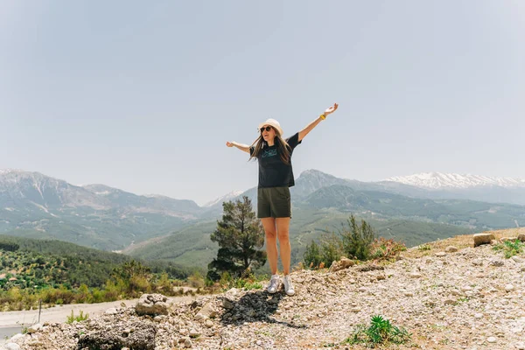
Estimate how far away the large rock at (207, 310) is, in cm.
427.7
